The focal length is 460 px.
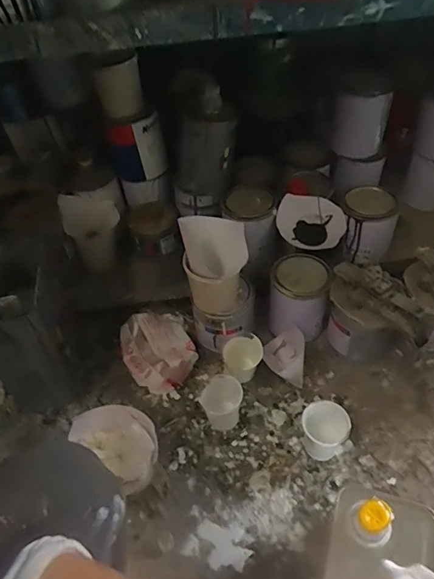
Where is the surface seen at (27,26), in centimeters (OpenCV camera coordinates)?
(-21.9, -30.3, 52.3)

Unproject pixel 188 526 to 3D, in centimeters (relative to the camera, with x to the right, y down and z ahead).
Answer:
(-4.1, 33.7, 66.1)

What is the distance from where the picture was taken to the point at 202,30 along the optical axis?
53.2cm

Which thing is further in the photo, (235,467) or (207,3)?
(235,467)

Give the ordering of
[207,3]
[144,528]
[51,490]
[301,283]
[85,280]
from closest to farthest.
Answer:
[51,490] < [207,3] < [144,528] < [301,283] < [85,280]

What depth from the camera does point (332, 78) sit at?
38.36 inches

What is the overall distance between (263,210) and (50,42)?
0.448 m

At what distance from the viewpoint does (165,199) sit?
0.927 m

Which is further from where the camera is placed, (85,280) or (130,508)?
(85,280)

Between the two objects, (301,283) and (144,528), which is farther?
(301,283)

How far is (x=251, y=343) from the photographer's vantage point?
30.75 inches

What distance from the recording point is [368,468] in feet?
2.316

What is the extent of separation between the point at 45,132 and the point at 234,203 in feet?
1.253

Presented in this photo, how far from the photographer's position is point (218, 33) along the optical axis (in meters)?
0.536

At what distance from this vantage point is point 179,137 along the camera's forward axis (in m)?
0.849

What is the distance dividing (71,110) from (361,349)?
69.7 centimetres

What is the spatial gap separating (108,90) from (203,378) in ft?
1.782

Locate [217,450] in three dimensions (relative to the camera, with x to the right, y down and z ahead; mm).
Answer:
(1, 257, 737)

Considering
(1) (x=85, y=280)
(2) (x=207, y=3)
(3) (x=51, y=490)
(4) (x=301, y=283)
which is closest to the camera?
(3) (x=51, y=490)

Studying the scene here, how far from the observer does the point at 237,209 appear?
2.791 feet

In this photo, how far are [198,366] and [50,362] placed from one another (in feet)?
0.858

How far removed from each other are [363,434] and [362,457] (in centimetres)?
3.5

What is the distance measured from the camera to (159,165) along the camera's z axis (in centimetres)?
90.0
